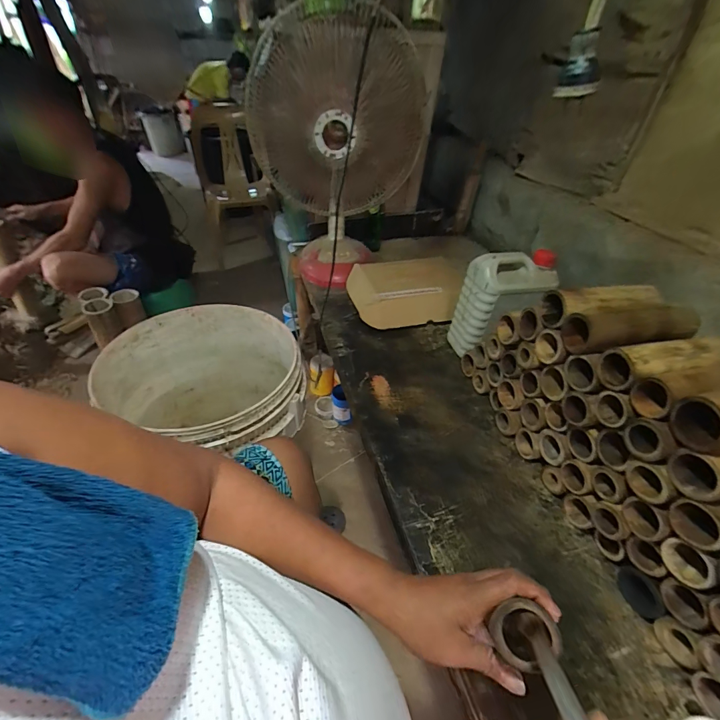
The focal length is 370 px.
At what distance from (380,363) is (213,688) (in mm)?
662

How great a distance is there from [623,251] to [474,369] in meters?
0.471

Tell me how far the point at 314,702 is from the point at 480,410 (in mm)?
608

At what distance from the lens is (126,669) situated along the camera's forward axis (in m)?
0.163

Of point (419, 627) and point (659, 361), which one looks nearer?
point (419, 627)

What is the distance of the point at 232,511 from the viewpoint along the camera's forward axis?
358 millimetres

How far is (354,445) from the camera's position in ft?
4.299

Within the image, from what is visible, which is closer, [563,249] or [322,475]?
[563,249]

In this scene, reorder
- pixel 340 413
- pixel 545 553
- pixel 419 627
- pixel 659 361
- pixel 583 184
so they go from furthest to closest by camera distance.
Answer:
pixel 340 413 → pixel 583 184 → pixel 545 553 → pixel 659 361 → pixel 419 627

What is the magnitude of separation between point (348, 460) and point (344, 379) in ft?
1.832

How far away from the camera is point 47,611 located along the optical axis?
15.0 cm

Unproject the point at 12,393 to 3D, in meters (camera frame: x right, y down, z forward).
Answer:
(-0.227, 0.023, 0.232)

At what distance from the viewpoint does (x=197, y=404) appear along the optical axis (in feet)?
3.452

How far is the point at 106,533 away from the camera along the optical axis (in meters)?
0.190

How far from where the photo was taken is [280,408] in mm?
728

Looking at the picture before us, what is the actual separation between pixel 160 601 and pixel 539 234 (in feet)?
4.149

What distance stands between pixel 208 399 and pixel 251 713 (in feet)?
3.046

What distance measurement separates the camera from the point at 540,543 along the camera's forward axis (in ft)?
1.840

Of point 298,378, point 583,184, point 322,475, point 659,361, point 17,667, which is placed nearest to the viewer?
point 17,667

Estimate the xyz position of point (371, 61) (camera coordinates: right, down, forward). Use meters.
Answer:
(0.022, -0.641, 0.832)

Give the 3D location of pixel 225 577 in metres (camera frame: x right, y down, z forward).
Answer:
(-0.115, 0.185, 0.304)

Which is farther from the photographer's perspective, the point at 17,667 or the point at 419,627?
the point at 419,627

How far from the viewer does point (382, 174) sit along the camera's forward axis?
948 mm
